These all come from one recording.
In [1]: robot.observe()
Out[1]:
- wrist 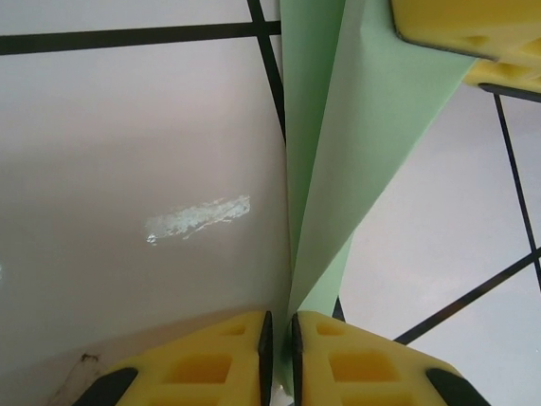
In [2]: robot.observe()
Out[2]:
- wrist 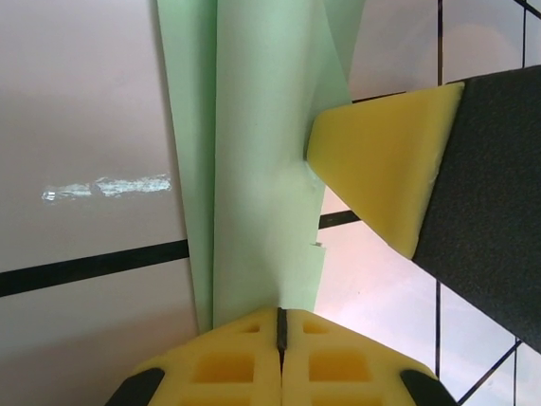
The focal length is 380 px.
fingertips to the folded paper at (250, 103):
0.055 meters.
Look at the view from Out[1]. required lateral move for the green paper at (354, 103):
Right.
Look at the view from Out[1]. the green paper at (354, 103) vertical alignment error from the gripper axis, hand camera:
0.052 meters up.
